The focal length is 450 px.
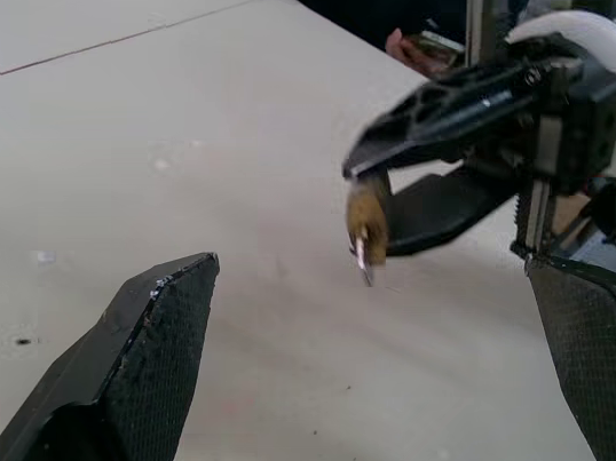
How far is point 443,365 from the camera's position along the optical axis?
0.22 m

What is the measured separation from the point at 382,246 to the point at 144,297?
0.07 m

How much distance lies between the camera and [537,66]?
0.13m

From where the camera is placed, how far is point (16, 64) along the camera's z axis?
266mm

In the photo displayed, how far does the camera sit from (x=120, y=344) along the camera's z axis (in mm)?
64

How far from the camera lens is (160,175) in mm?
251

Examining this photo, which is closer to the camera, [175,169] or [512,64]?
[512,64]

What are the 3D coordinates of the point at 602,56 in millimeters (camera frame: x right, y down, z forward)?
(91, -54, 134)

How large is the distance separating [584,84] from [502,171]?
37 mm

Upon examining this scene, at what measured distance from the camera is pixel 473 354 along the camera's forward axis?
23.9 cm

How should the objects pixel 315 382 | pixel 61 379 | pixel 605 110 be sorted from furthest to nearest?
pixel 315 382
pixel 605 110
pixel 61 379

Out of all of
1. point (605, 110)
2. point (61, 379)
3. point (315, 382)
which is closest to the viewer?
point (61, 379)

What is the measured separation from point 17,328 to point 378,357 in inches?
5.71

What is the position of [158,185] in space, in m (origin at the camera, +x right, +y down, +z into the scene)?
(-0.079, -0.024, 0.243)

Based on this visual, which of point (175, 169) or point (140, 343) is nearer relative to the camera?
point (140, 343)

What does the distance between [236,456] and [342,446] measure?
0.04m

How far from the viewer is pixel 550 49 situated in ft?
0.47

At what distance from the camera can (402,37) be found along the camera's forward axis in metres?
0.77

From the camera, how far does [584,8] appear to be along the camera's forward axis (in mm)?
154

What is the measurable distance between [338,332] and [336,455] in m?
0.06

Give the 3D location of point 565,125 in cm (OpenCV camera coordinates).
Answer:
(7.5, -3.1, 12.8)

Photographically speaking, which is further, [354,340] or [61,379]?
[354,340]

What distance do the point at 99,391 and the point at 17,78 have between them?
10.38 inches
